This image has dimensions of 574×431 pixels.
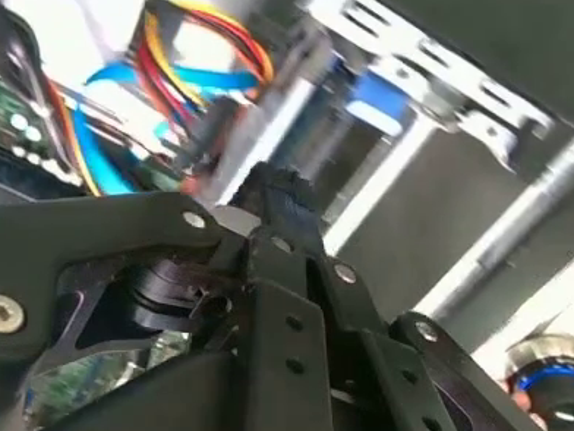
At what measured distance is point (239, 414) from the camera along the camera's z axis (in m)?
0.070

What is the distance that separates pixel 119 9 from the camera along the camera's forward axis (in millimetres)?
317

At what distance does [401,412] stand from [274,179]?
7.8 cm

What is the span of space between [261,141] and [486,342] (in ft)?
0.357

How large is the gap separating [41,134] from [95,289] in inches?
10.31

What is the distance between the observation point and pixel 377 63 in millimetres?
178

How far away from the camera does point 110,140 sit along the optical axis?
0.300 m

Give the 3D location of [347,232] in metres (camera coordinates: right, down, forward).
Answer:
(0.022, 0.006, 0.212)

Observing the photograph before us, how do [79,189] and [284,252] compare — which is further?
[79,189]

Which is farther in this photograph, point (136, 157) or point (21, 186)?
point (21, 186)

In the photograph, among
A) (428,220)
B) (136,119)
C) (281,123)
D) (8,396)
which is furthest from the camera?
(136,119)

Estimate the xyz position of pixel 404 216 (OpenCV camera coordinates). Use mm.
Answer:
(60, 1, 305)

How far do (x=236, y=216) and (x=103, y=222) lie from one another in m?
0.039

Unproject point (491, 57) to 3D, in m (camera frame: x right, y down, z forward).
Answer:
(0.055, -0.043, 0.165)

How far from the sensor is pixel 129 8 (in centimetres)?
31.7

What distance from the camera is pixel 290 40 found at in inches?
9.70

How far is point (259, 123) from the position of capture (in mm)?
217

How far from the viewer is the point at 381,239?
0.318 meters

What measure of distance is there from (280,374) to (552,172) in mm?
145

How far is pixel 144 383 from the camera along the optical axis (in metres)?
0.074

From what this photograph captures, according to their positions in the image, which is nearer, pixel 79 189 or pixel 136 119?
pixel 136 119

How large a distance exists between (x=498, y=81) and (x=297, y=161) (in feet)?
0.219

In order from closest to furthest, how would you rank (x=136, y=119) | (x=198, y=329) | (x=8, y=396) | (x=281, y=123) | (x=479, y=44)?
(x=8, y=396)
(x=198, y=329)
(x=479, y=44)
(x=281, y=123)
(x=136, y=119)
